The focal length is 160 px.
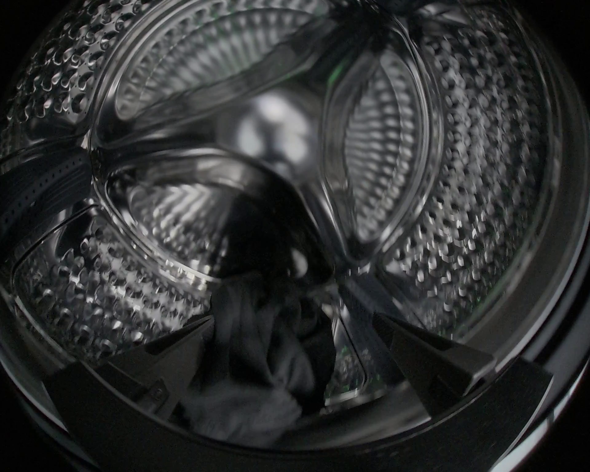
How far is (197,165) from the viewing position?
5.58 inches

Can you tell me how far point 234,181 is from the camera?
6.32 inches

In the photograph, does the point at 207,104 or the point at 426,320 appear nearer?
the point at 207,104

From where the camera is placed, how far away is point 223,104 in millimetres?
109

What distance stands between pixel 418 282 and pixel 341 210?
0.157 meters

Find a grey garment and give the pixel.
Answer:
(259, 369)

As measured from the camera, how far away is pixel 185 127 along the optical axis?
11.6 cm

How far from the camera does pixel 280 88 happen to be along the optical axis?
10.8 cm

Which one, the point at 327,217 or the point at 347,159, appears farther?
the point at 327,217

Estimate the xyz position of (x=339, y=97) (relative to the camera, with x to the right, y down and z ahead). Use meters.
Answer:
(0.042, -0.132, 0.119)

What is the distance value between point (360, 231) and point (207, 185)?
221 millimetres

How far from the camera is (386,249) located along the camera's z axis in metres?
0.251

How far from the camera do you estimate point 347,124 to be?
136 mm

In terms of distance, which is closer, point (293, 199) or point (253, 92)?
point (253, 92)

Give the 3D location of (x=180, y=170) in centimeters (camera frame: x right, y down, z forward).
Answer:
(-12.3, -7.0, 14.2)

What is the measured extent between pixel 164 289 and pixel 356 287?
273 mm

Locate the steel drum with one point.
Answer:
(466, 184)

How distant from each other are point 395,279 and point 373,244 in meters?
0.068

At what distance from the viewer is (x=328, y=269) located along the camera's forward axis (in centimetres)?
24.7
